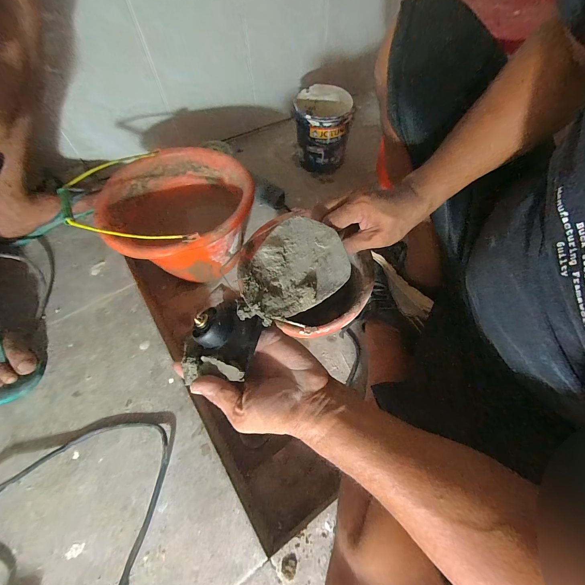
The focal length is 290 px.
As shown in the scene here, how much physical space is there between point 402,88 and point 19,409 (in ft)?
2.559

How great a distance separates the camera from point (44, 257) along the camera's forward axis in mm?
623

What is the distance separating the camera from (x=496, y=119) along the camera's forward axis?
321 mm

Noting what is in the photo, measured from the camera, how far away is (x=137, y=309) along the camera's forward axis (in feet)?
1.841

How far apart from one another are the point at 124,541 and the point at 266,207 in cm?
70.3

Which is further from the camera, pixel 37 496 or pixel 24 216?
pixel 24 216

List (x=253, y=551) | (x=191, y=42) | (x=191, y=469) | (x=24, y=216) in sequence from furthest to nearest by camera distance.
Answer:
(x=191, y=42)
(x=24, y=216)
(x=191, y=469)
(x=253, y=551)

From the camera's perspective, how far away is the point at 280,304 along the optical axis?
0.283 metres

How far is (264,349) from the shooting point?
311 mm

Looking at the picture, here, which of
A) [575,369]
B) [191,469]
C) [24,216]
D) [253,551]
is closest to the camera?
[575,369]

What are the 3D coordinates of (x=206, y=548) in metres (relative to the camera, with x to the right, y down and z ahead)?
(-0.112, 0.333, 0.387)

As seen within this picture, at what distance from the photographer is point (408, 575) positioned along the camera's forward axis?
0.246 metres

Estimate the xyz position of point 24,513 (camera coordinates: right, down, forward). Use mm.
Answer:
(-364, 300, 413)

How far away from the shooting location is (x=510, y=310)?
279mm

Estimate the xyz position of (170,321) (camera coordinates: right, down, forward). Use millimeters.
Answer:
(-267, 63, 645)

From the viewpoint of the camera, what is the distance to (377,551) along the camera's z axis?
0.267m

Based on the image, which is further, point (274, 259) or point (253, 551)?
point (253, 551)

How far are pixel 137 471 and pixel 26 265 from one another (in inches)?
18.11

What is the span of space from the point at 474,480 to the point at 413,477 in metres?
0.051

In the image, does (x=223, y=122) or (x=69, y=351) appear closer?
(x=69, y=351)

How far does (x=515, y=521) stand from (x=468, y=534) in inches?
1.39

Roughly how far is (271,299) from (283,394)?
0.091m

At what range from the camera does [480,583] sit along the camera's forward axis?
0.205 m
